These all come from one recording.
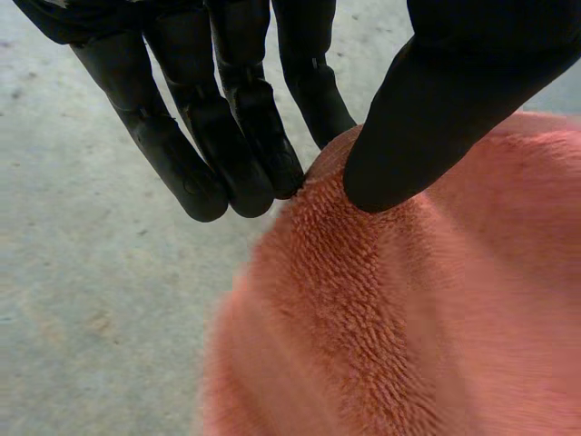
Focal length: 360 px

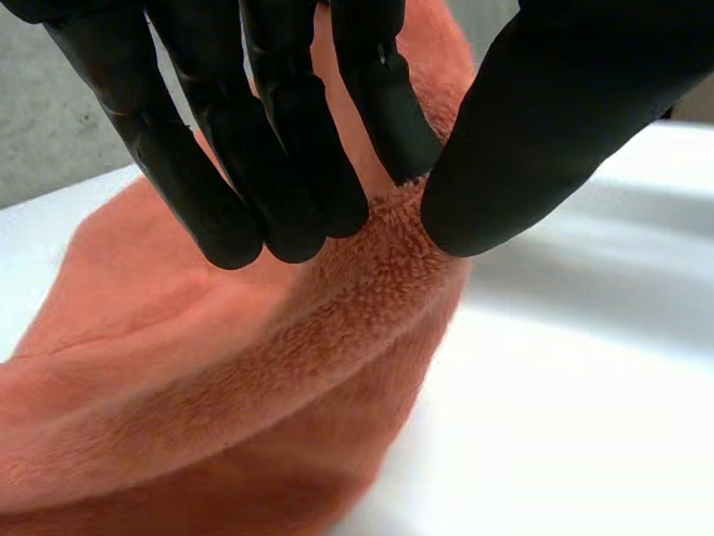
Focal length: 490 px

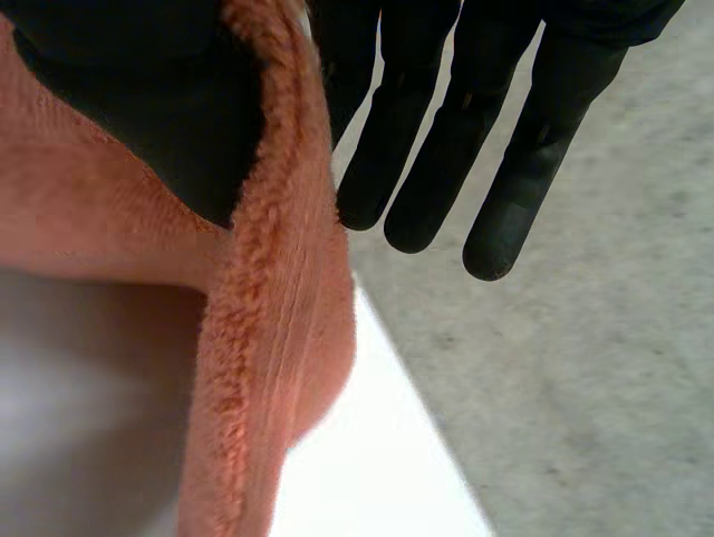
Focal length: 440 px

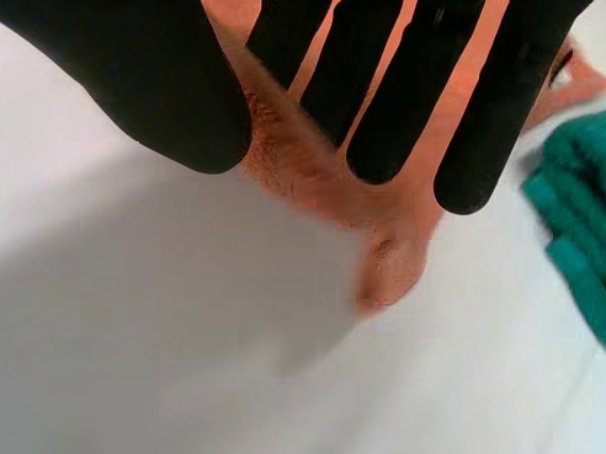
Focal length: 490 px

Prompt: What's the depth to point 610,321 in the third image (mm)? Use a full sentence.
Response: Point 610,321 in the third image lies at roughly 529 mm from the camera.

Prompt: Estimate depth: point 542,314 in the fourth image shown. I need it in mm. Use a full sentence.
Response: Seen from the camera, point 542,314 in the fourth image shown lies at a depth of 243 mm.

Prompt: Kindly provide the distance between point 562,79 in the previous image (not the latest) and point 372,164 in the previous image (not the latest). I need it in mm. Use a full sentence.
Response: Point 562,79 in the previous image (not the latest) and point 372,164 in the previous image (not the latest) are 55 mm apart.

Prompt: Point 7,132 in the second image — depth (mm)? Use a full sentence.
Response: Point 7,132 in the second image has a depth from the camera of 595 mm.

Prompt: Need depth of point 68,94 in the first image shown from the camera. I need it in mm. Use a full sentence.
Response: Measured from the camera, point 68,94 in the first image shown is 534 mm away.

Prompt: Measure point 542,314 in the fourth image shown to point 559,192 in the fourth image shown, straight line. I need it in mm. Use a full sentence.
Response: Taking depth into account, point 542,314 in the fourth image shown and point 559,192 in the fourth image shown are 68 mm apart.

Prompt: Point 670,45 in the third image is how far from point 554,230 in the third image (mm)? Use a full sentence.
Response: Taking depth into account, point 554,230 in the third image and point 670,45 in the third image are 254 mm apart.

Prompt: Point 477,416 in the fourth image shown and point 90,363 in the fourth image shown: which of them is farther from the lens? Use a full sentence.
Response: For point 477,416 in the fourth image shown versus point 90,363 in the fourth image shown, the deeper object is point 477,416 in the fourth image shown.

